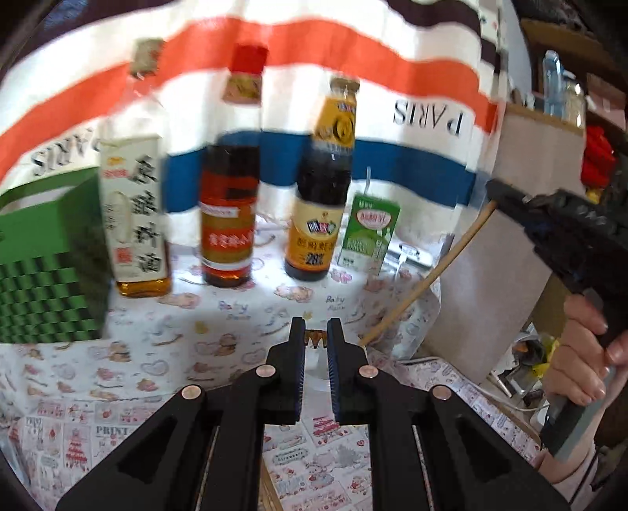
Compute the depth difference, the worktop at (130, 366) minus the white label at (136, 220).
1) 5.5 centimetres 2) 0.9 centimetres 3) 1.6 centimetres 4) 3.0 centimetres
4) 3.0 centimetres

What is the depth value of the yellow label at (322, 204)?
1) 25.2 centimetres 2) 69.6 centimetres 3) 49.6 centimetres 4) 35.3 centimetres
1) 25.2 centimetres

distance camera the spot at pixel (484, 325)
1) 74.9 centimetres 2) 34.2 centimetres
2) 34.2 centimetres

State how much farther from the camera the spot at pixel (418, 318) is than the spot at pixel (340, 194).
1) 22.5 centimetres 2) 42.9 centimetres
1) 22.5 centimetres

